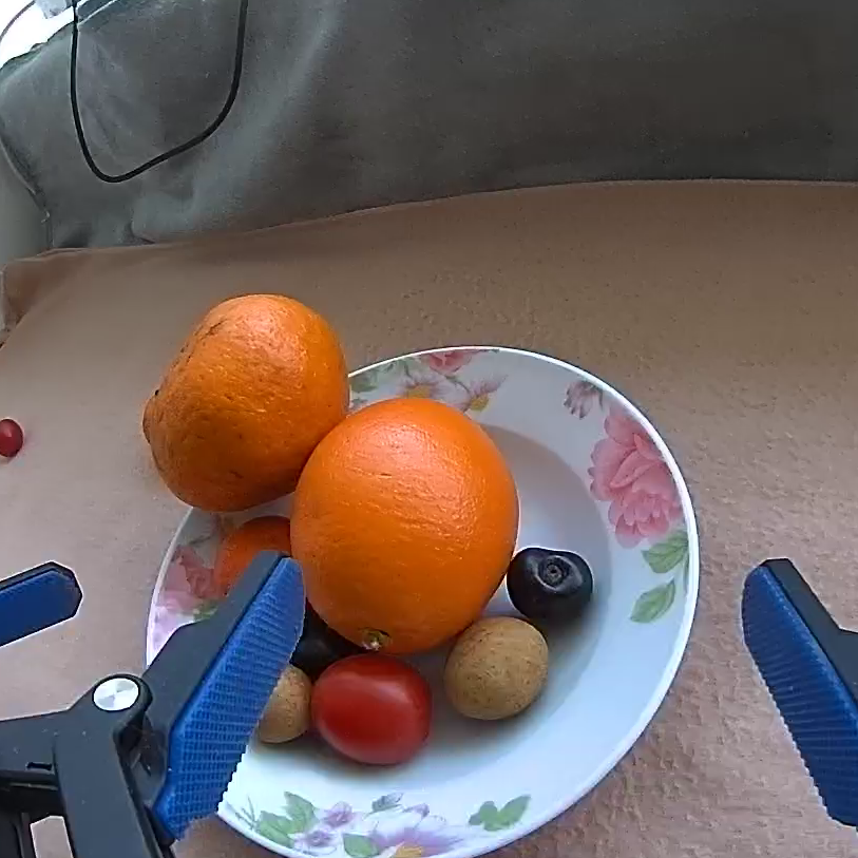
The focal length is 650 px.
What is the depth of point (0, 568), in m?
0.264
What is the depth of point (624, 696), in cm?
14.2
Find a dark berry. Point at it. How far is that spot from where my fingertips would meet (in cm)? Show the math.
Where the fingertips would meet: at (522, 571), depth: about 12.9 cm
Dark berry: at (548, 585), depth: about 17.2 cm
Forward = object depth - fingertip depth = 17.2 - 12.9 = 4.3 cm
Right of the fingertips: about 0.7 cm
Down from the fingertips: about 1.6 cm
Distance = sqrt(forward^2 + right^2 + down^2) = sqrt(4.3^2 + 0.7^2 + 1.6^2) = 4.6 cm
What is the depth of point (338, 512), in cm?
15.6
